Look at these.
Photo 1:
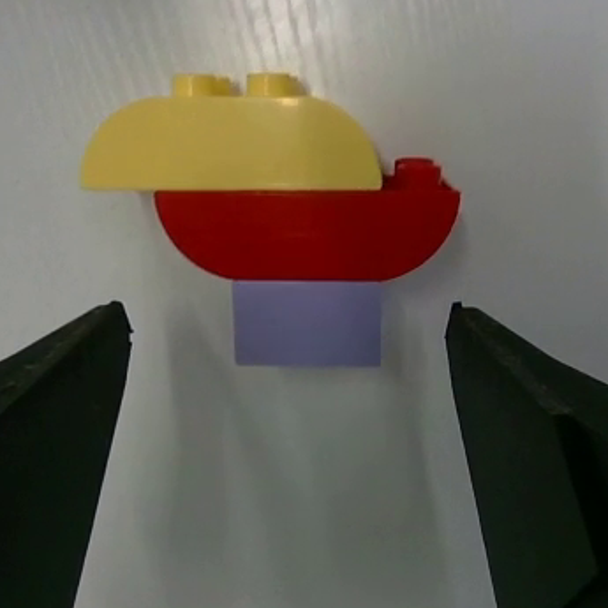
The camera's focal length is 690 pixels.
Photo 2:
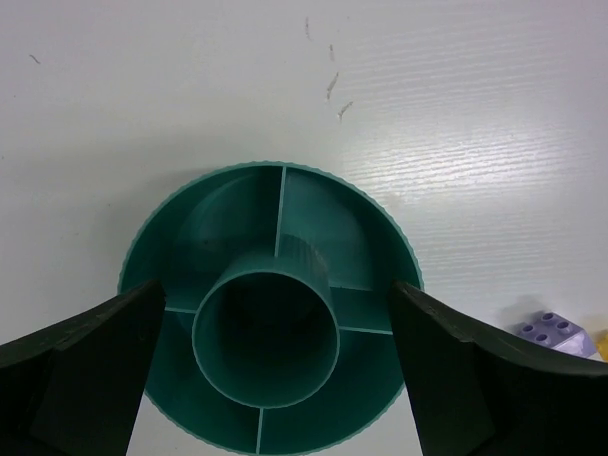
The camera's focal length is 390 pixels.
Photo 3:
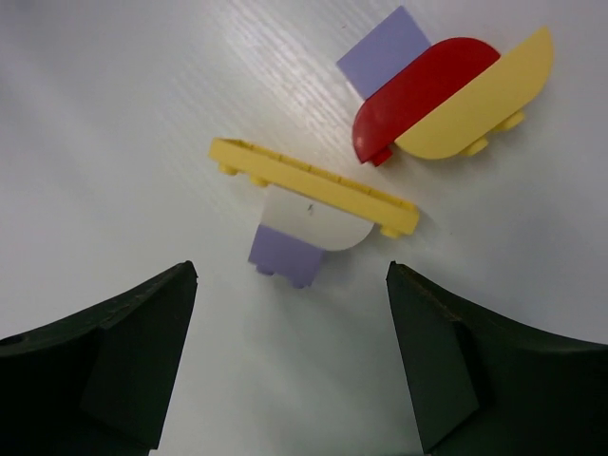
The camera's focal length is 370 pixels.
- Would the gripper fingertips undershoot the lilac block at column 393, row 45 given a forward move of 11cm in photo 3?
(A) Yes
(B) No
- B
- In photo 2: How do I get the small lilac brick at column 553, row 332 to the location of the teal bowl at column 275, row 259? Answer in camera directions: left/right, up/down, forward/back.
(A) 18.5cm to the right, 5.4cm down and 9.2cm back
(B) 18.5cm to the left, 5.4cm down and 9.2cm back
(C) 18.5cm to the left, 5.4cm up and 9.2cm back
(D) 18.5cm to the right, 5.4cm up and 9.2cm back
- C
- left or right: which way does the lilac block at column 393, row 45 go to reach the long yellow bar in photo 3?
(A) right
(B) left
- B
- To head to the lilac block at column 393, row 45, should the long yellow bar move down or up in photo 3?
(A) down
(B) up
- B
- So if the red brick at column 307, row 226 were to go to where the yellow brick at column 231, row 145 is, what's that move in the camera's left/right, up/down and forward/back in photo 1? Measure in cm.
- 1.6cm to the left, 1.7cm up and 0.2cm back
